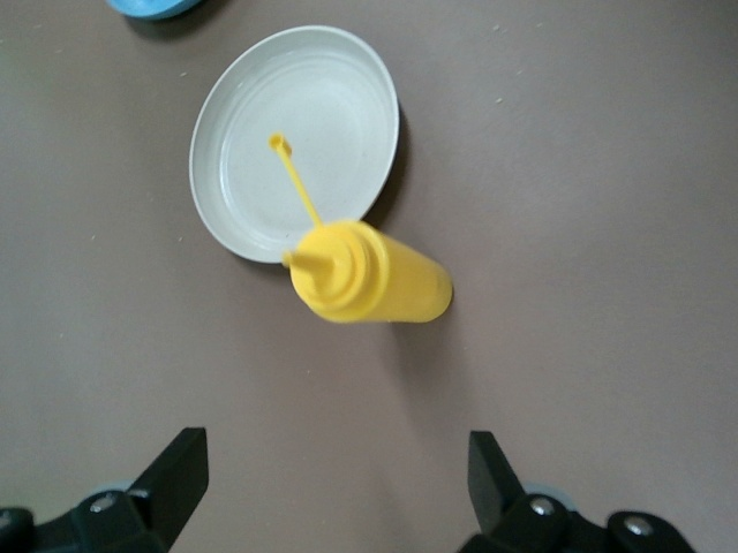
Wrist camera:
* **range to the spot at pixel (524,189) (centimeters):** 31.3
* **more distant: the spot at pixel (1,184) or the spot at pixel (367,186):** spot at pixel (1,184)
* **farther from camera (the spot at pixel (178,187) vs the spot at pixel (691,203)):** spot at pixel (178,187)
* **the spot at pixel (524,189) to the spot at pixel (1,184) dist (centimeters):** 60.8
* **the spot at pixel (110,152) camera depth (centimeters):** 47.8
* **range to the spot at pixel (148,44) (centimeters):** 47.3
